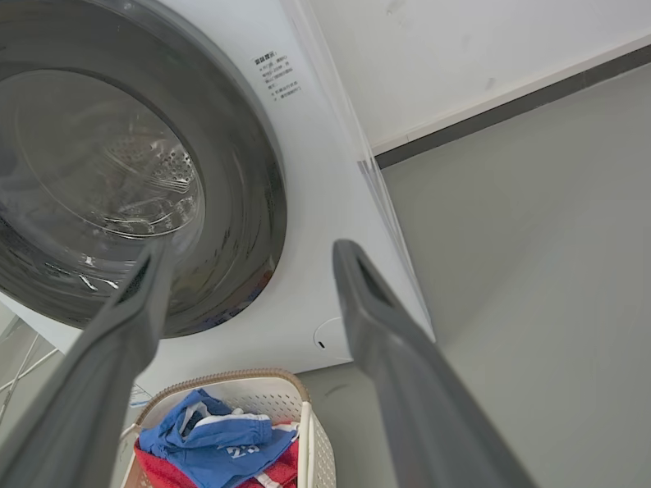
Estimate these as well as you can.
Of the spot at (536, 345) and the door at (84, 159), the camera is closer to the door at (84, 159).
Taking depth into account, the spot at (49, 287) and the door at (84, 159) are 204mm apart.
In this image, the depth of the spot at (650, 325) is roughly 602mm.
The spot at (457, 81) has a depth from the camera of 1001mm.
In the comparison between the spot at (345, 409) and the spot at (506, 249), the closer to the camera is the spot at (345, 409).
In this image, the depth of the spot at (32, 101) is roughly 396mm.
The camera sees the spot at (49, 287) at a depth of 525mm.
